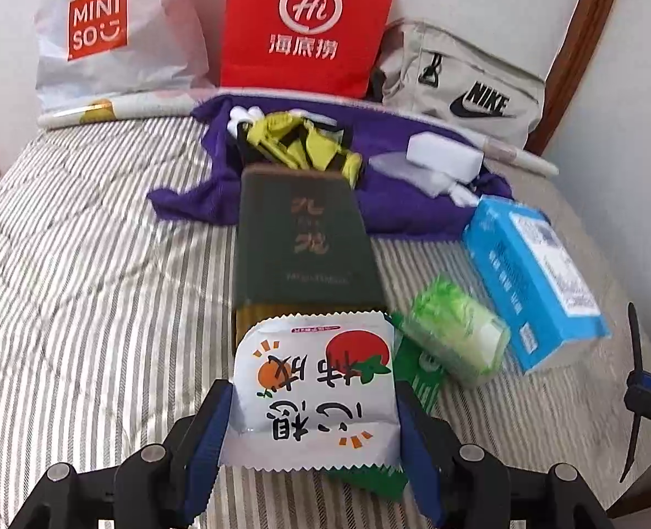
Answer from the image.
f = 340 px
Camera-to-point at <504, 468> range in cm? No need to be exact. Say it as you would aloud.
Six centimetres.
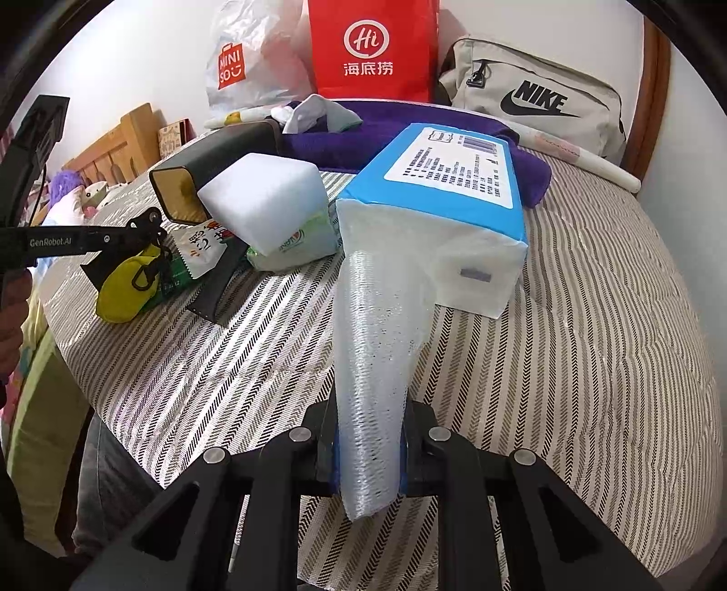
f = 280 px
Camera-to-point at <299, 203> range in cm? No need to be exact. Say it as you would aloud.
Fourteen centimetres.
